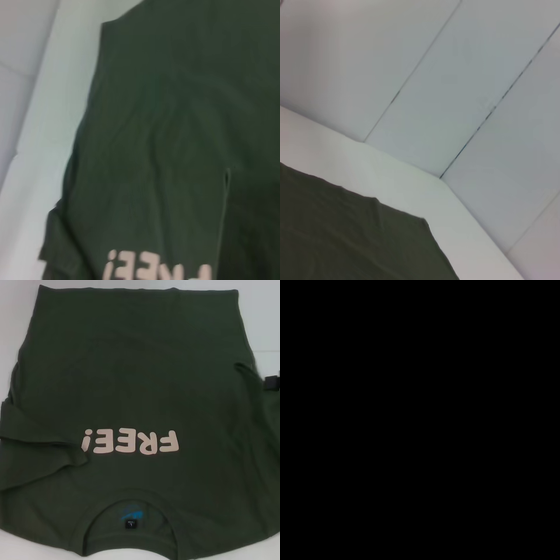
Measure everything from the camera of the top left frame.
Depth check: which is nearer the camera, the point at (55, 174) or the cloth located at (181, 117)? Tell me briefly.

That's the cloth located at (181, 117).

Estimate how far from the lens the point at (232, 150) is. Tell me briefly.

I'd estimate 406 mm.

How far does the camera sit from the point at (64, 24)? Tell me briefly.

It's about 983 mm away.

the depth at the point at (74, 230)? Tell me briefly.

Roughly 567 mm.

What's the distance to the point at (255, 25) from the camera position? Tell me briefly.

It's 459 mm away.

